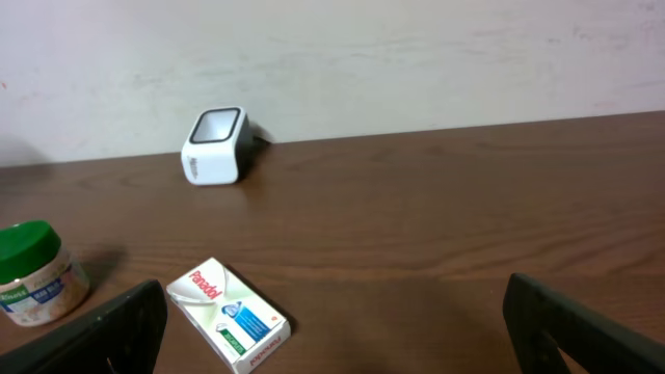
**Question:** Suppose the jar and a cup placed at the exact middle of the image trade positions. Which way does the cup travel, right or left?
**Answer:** left

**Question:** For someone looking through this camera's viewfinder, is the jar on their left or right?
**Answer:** left

